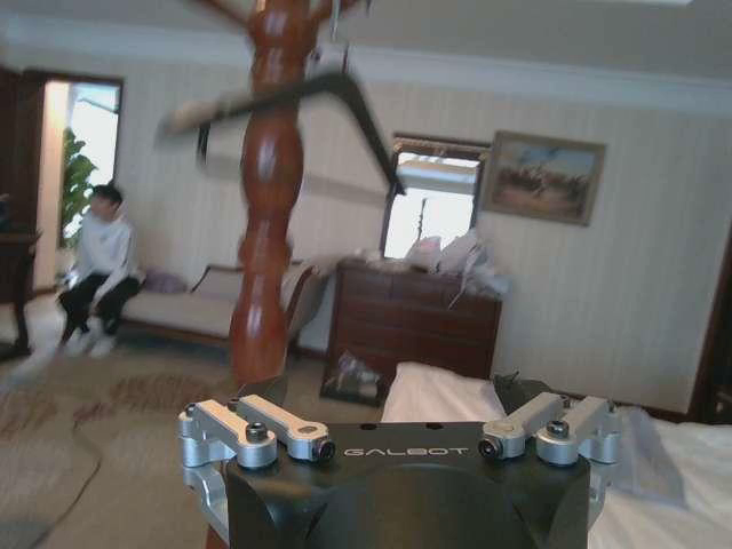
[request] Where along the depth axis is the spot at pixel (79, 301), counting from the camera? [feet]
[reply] 10.1 ft.
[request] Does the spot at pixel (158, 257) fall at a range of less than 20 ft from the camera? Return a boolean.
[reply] True
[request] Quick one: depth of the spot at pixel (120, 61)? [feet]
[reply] 12.4 ft.
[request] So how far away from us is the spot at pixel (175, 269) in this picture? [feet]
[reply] 12.6 ft.
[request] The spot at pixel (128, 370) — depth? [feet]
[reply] 9.5 ft.
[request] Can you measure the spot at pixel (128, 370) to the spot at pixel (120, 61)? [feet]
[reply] 8.7 ft.
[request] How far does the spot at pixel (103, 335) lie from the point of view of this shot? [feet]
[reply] 10.7 ft.
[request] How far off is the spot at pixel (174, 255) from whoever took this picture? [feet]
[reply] 12.6 ft.
